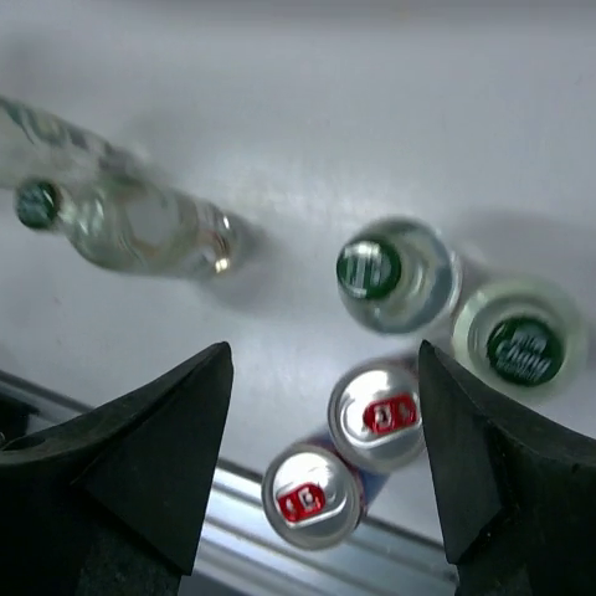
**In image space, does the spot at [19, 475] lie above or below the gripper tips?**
Below.

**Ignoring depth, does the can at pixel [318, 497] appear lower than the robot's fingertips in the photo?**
Yes.

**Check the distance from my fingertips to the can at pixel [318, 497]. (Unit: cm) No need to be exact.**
12 cm.

